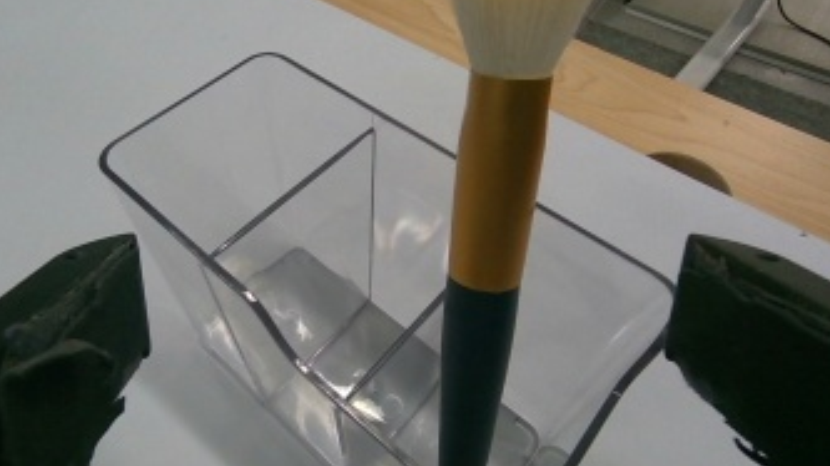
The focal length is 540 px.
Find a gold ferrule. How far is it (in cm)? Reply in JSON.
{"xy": [507, 113], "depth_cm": 10.3}
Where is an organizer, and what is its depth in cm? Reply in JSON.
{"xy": [252, 252], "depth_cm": 13.7}
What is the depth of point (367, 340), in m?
0.21
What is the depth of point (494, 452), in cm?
18.7
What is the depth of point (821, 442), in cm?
6.5
